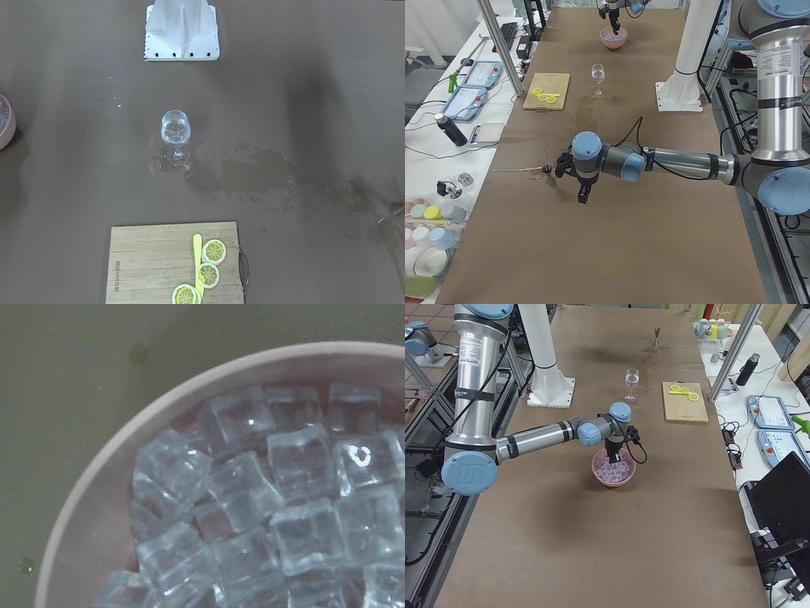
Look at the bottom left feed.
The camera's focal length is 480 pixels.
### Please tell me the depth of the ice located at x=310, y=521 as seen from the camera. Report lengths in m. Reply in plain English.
0.193 meters, roughly.

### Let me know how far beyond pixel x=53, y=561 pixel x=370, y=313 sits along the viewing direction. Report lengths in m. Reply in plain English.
Looks like 0.035 meters.

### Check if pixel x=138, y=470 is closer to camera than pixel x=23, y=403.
yep

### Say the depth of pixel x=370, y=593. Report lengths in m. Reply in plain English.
I'd say 0.191 meters.

